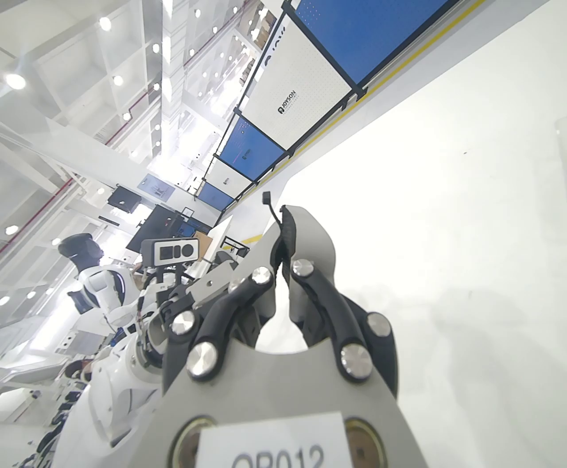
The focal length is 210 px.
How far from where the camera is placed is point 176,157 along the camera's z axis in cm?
650.4

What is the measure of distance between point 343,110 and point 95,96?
712.2 cm

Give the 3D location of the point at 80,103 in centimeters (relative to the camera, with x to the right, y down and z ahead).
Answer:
(-558.4, -320.7, 524.9)

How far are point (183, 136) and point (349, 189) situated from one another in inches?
299.33

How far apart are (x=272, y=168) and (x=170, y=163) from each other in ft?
15.399

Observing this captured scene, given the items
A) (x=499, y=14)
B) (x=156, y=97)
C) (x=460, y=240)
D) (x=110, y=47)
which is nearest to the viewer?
(x=460, y=240)

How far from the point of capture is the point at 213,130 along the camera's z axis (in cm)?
666.9

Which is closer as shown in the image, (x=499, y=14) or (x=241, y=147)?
(x=499, y=14)

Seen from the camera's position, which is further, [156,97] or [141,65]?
[156,97]

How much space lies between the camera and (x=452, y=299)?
0.190 metres

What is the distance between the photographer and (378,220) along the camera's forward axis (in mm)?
313

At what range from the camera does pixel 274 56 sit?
209.0 centimetres

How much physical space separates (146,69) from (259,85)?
19.147 ft

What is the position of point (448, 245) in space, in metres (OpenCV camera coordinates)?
(0.175, 0.025, 0.217)

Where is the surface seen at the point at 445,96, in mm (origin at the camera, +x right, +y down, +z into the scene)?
(259, -207, 329)

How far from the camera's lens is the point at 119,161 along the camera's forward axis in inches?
188.38

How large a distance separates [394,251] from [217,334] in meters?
0.261

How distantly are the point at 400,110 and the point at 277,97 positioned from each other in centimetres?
245.7

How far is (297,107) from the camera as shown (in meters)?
2.492

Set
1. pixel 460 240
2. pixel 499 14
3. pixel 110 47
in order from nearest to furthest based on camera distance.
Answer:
pixel 460 240
pixel 499 14
pixel 110 47

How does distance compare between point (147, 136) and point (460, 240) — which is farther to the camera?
point (147, 136)

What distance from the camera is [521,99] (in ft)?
0.757

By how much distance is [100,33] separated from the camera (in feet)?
15.368
